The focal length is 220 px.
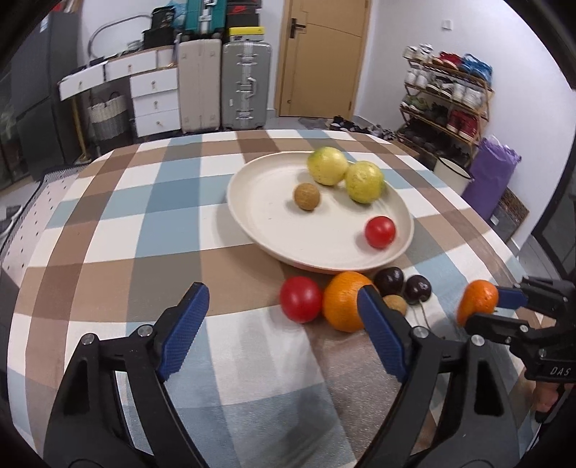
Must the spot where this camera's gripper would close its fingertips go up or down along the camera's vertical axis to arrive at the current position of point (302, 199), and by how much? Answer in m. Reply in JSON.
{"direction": "up", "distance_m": 0.067}

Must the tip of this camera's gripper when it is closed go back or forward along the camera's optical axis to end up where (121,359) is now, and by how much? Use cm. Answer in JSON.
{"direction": "back", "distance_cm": 8.1}

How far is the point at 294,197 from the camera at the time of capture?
0.280 meters

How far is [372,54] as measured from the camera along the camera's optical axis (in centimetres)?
229.0

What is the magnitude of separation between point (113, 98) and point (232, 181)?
6.867 ft

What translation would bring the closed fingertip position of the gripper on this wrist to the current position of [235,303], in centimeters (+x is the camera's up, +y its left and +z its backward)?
(-3.4, 4.1, -5.3)

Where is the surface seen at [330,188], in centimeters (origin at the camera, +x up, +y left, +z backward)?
(5.7, -7.4, -33.1)

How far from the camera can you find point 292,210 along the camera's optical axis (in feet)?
0.936

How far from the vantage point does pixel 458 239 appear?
281 mm

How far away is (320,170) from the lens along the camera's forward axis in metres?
0.312

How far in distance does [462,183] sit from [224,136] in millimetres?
1490

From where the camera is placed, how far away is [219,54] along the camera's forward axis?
1.379 meters

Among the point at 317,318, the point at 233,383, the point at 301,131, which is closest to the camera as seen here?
the point at 233,383

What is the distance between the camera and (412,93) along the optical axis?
5.436ft

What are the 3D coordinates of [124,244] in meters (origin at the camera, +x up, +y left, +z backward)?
(-0.022, 0.186, -0.214)

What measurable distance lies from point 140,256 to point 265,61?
1968 mm

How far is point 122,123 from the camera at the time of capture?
1.419 metres

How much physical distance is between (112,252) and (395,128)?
2.957 m

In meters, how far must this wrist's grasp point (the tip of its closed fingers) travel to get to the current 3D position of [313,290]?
0.049

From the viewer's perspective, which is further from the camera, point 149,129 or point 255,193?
point 149,129

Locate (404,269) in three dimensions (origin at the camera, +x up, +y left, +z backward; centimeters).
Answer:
(-5.1, -14.4, -23.0)

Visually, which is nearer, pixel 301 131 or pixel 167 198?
pixel 167 198

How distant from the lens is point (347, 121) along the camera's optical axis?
2.501 meters

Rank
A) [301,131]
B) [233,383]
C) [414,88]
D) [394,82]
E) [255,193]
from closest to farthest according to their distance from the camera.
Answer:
[233,383] < [255,193] < [301,131] < [414,88] < [394,82]

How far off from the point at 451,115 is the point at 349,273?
6.302ft

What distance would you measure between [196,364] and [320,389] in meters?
0.096

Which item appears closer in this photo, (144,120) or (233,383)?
(233,383)
